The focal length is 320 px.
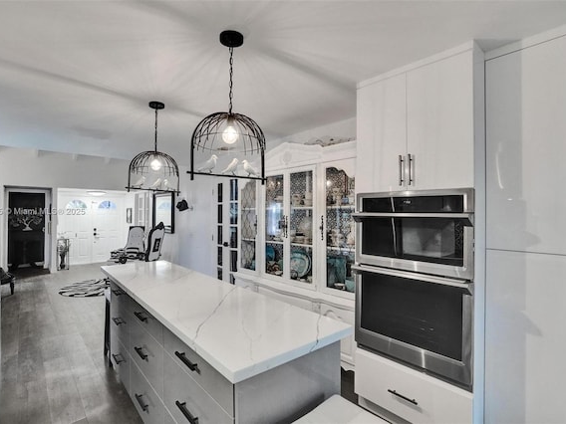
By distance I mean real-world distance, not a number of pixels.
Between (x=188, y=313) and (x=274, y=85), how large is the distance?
5.79 ft

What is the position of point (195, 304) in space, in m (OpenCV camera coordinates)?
(-0.49, 0.51, 1.74)

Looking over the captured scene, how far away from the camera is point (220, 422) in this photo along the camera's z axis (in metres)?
1.15

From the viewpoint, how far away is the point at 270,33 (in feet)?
5.66

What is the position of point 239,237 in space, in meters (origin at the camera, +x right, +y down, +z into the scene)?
(-0.57, 0.33, 4.09)

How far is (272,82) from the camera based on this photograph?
2378 mm

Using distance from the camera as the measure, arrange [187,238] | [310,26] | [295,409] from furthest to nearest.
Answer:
[187,238] → [310,26] → [295,409]

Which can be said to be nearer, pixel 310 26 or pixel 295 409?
pixel 295 409

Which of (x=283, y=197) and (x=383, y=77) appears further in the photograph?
(x=283, y=197)

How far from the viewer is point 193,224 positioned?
608cm

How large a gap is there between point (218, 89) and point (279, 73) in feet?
1.80

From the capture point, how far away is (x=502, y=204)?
6.01 feet

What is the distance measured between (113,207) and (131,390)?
843 cm

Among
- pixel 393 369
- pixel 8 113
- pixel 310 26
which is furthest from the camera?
pixel 8 113

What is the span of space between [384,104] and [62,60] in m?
2.14

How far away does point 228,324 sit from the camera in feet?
4.70

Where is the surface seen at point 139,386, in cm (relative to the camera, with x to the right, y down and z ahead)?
(-92, 111, 198)

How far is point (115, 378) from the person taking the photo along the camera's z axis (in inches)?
105

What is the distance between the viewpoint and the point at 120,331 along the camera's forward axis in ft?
7.85

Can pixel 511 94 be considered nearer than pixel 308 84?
Yes

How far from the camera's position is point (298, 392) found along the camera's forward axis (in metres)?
1.29

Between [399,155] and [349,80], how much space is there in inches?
27.8

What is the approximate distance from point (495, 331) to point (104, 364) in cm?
316
